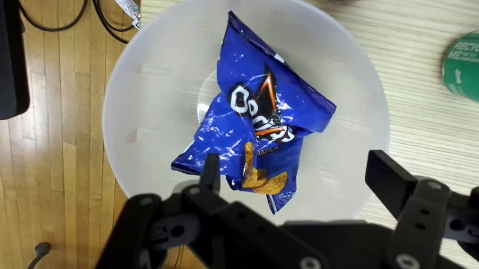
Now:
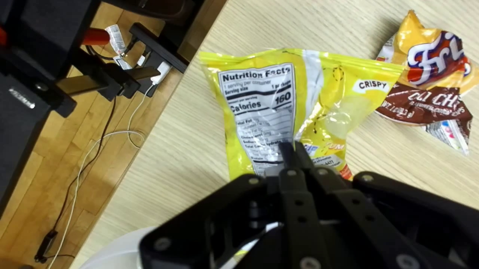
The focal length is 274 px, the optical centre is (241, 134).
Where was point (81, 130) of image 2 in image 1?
hidden
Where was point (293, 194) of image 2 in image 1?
on the gripper
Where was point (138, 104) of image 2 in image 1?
hidden
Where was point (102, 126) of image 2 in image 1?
hidden
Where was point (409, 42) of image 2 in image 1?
out of view
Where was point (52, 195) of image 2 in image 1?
hidden
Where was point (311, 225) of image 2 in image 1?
on the gripper
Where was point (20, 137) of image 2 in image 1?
out of view
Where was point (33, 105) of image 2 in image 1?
out of view
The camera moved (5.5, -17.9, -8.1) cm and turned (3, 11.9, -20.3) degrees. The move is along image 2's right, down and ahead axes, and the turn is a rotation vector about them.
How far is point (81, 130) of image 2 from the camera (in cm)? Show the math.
Match in image 1: hidden, so can't triangulate
Estimated depth ≈ 116.2 cm
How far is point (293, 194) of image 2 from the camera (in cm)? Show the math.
Match in image 1: it moves with the camera, so can't triangulate
Estimated depth ≈ 10.3 cm
